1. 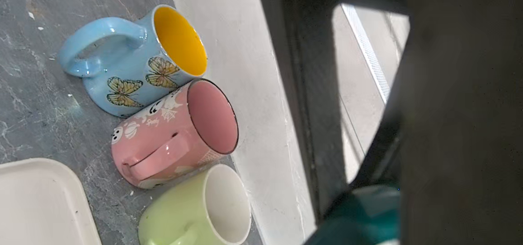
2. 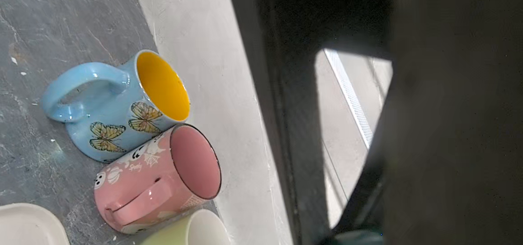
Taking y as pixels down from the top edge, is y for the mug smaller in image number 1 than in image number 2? yes
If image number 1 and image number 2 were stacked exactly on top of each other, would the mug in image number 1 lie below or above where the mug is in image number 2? above
